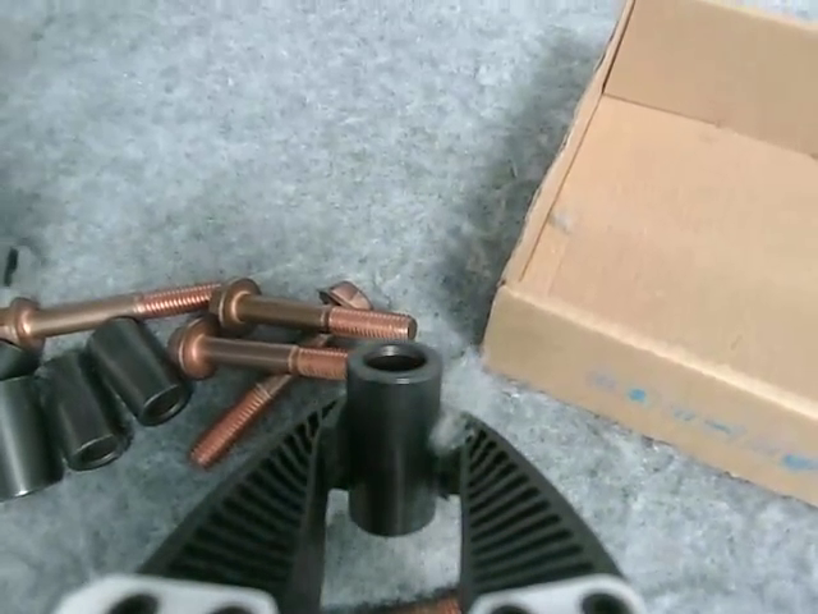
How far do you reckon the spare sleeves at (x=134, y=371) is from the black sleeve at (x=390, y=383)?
11.1 cm.
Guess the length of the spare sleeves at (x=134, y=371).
3.9 cm.
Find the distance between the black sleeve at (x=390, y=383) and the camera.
11.0 cm.
